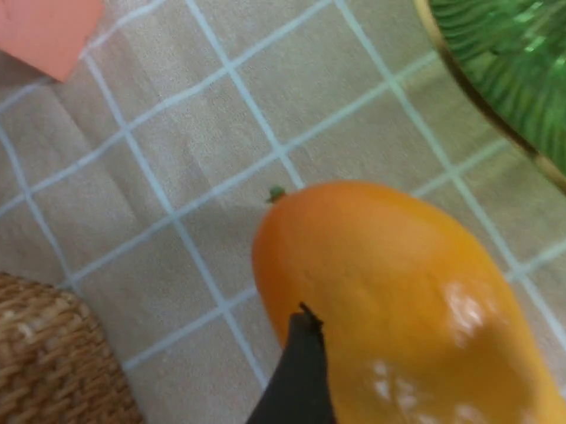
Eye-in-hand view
* **closest to lens, the spot at pixel column 350, row 343 or the spot at pixel column 533, row 229:** The spot at pixel column 350, row 343.
* **camera range to the spot at pixel column 550, row 198:** 0.183 meters.
* **distance from camera to the spot at pixel column 481, row 400:** 0.124 meters.
* **est. distance the spot at pixel column 130, row 397 to the spot at pixel column 350, row 343:** 0.099 meters.
* **the spot at pixel column 159, row 304 range from camera:** 0.194 meters.
